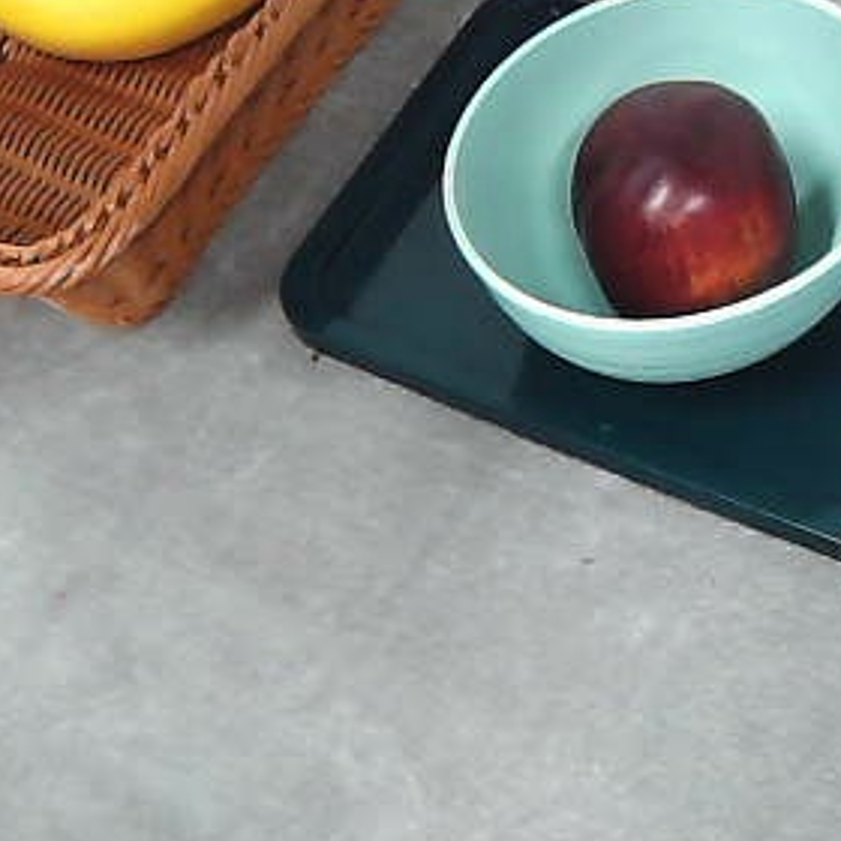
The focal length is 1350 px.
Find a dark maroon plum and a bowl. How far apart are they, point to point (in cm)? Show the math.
Dark maroon plum: at (686, 196), depth ~ 34.7 cm
Bowl: at (791, 49), depth ~ 37.2 cm
Gap in the image plane ~ 5.8 cm
Depth gap = 37.2 - 34.7 = 2.5 cm
Total distance = sqrt(gap in the image plane**2 + depth gap**2) = sqrt(5.8**2 + 2.5**2) = 6.3 cm
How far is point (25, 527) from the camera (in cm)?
43.2
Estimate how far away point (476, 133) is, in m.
0.37
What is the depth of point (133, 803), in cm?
37.3
